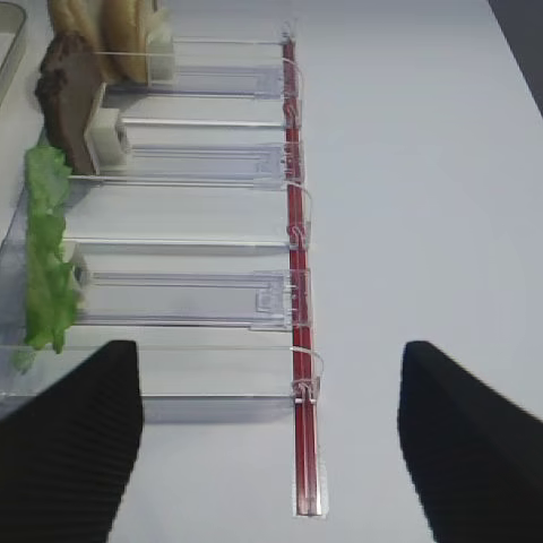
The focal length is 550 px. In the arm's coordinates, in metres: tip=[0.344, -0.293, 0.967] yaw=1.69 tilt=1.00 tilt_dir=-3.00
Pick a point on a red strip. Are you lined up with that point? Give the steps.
Red strip: pixel (306, 417)
Spot straight below the gripper: (282, 519)
Gap right in the picture ≈ 0.013 m
Gap up in the picture ≈ 0.049 m
Picture right, in the arm's axes = (cos(yaw), sin(yaw)) = (cos(1.69), sin(1.69)) = (-0.119, 0.993)
Picture up, in the arm's axes = (-sin(yaw), cos(yaw)) = (-0.993, -0.119)
Move = gap right × picture right + gap up × picture up = 0.013 × (-0.119, 0.993) + 0.049 × (-0.993, -0.119) = (-0.050, 0.007) m
Target = tip + move = (0.344, -0.293) + (-0.050, 0.007) = (0.294, -0.286) m
Length of the move = √((-0.050)² + 0.007²) = 0.050 m
Lined up (within 0.02 m)? 0.050 ≥ 0.02, so no
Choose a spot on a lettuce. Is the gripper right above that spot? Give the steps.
Lettuce: pixel (51, 296)
Spot straight below the gripper: (282, 519)
Gap right in the picture ≈ -0.101 m
Gap up in the picture ≈ 0.078 m
Picture right, in the arm's axes = (cos(yaw), sin(yaw)) = (cos(1.69), sin(1.69)) = (-0.119, 0.993)
Picture up, in the arm's axes = (-sin(yaw), cos(yaw)) = (-0.993, -0.119)
Move = gap right × picture right + gap up × picture up = -0.101 × (-0.119, 0.993) + 0.078 × (-0.993, -0.119) = (-0.065, -0.110) m
Target = tip + move = (0.344, -0.293) + (-0.065, -0.110) = (0.279, -0.403) m
Length of the move = √((-0.065)² + (-0.110)²) = 0.128 m
Lined up (within 0.02 m)? 0.128 ≥ 0.02, so no
